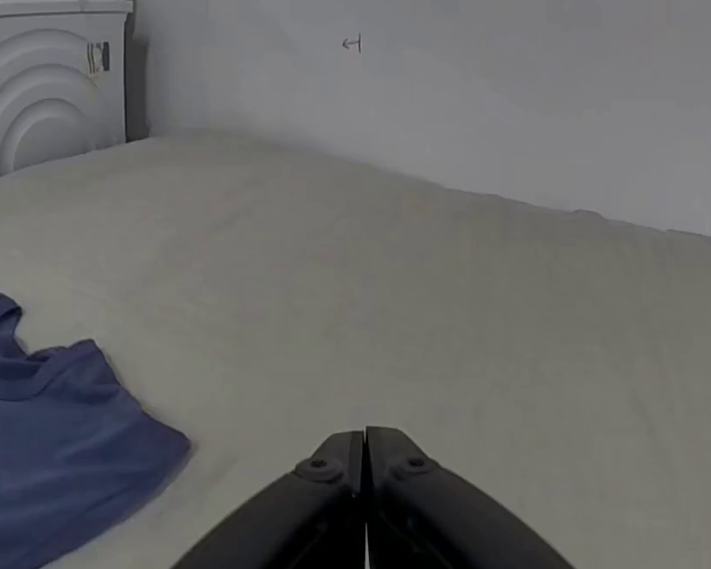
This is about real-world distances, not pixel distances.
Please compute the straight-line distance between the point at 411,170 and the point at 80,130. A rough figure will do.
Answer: 81 cm.
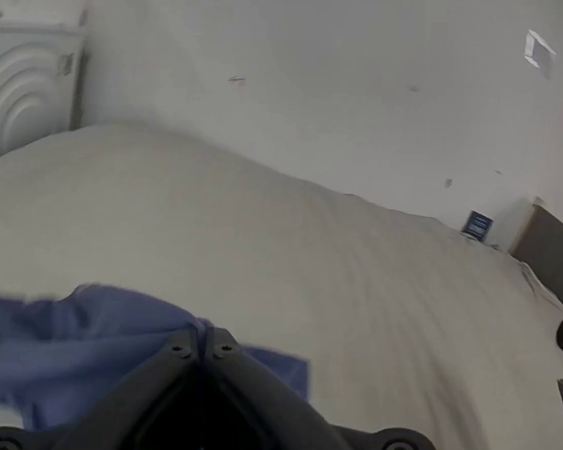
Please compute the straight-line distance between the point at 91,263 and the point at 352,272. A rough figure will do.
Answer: 49 cm.
